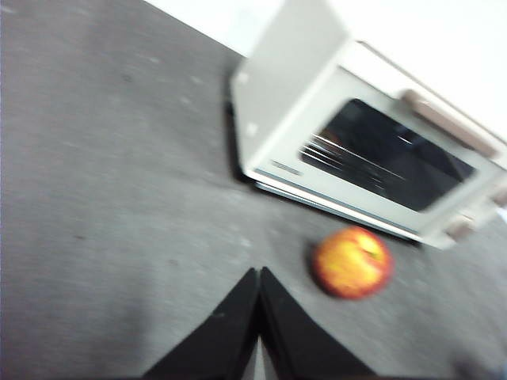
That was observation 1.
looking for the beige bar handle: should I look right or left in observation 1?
right
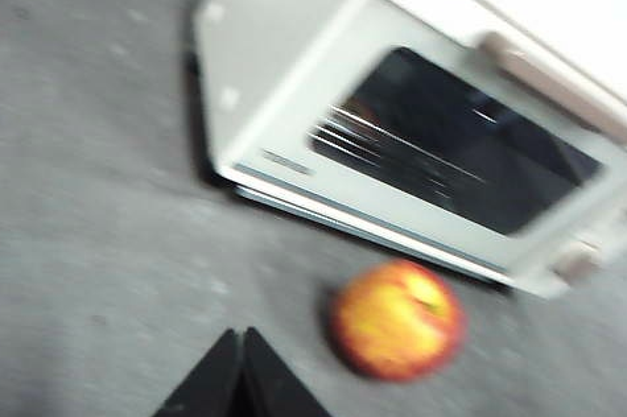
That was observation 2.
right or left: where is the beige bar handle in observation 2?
right
